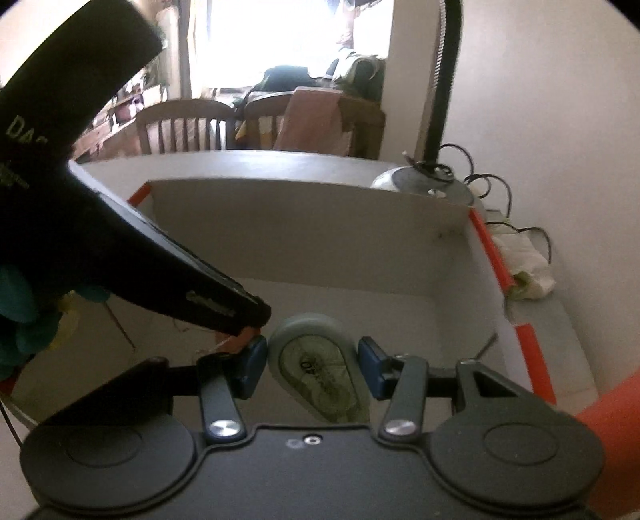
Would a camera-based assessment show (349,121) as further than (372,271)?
Yes

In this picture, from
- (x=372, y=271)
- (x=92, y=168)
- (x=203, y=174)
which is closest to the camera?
(x=372, y=271)

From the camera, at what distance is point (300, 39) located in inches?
132.37

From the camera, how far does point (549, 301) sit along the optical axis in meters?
0.281

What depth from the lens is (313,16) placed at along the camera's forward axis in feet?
10.158

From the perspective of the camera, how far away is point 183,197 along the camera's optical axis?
8.81 inches

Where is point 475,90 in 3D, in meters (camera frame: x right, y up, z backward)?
(0.395, 0.450, -0.557)

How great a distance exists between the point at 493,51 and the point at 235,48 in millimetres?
4452

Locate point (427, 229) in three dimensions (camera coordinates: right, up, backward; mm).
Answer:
(90, 35, -227)

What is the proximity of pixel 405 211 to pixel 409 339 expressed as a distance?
0.107 meters

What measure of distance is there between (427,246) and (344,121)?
0.755m

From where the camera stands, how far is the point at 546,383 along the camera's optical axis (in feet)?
0.336

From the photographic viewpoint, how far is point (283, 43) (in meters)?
3.399

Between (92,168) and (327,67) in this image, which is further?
(327,67)

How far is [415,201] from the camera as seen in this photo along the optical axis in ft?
0.698

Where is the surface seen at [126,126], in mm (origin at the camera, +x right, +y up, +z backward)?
(-2321, 1805, -2807)

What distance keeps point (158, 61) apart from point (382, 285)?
4.745m

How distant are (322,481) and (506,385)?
0.198 ft

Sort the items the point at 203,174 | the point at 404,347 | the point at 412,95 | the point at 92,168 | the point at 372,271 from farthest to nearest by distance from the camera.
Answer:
the point at 412,95 > the point at 92,168 > the point at 203,174 > the point at 372,271 > the point at 404,347

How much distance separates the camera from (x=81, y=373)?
0.142 meters

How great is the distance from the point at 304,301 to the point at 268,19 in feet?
15.519

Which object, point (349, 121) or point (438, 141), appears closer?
point (438, 141)

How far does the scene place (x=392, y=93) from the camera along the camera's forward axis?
157.8 cm
